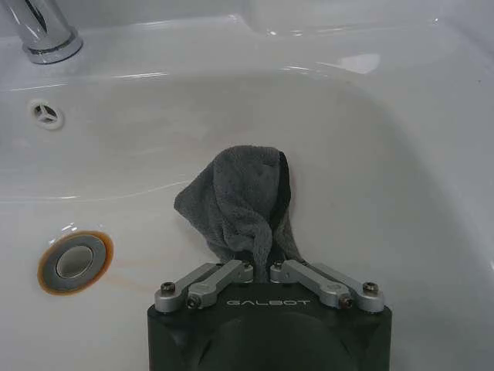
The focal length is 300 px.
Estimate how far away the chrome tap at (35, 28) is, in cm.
24.4
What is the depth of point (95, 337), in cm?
22.6
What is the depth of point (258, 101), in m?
0.24
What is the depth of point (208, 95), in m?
0.24
